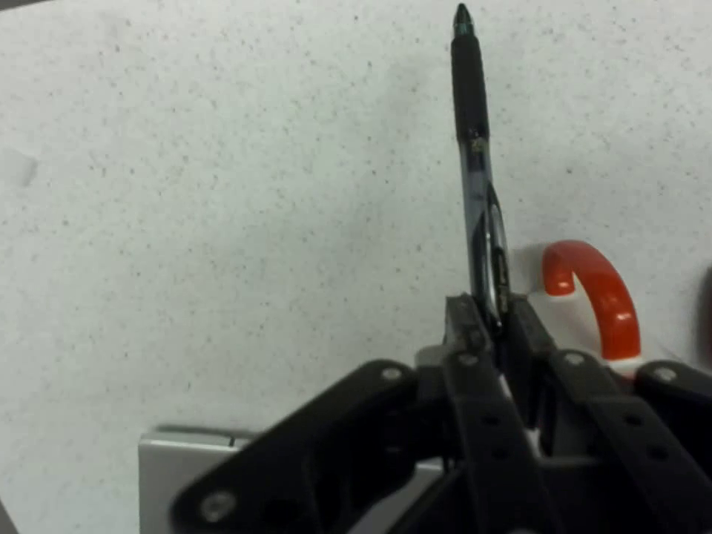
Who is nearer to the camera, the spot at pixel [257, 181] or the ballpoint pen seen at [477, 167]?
the ballpoint pen seen at [477, 167]
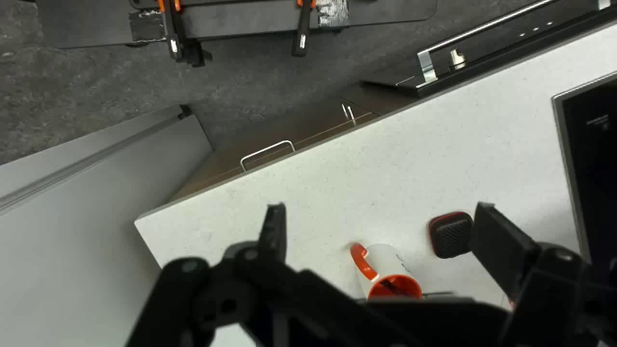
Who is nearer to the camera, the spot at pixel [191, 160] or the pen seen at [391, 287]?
the pen seen at [391, 287]
